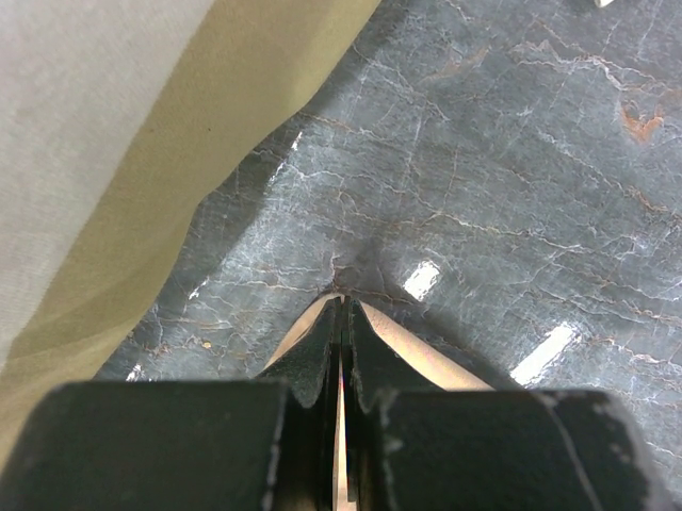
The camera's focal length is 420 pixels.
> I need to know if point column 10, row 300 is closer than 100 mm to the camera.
Yes.
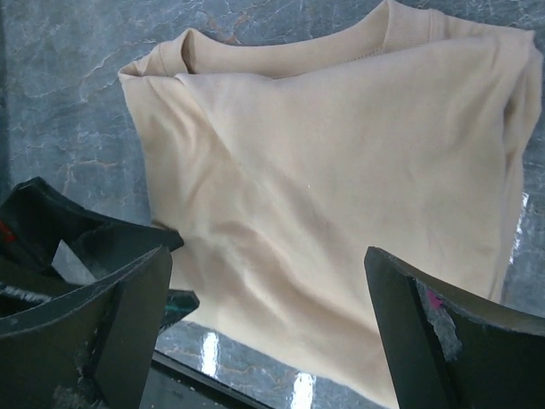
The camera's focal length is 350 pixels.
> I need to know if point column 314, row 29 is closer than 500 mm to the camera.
Yes.
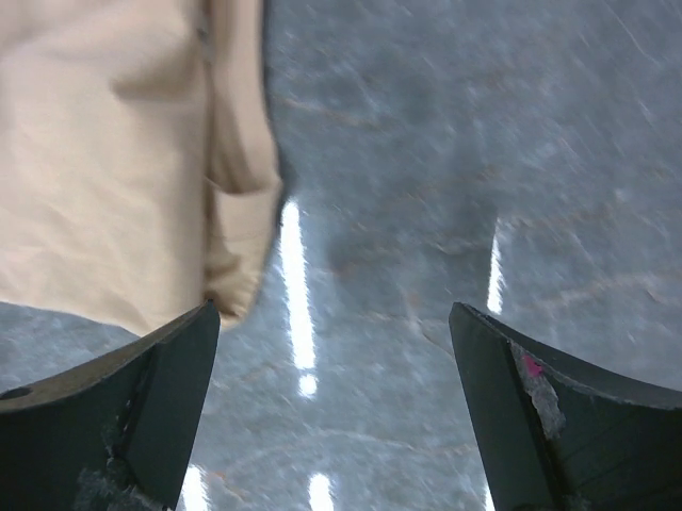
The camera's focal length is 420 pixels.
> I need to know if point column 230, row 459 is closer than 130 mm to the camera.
No.
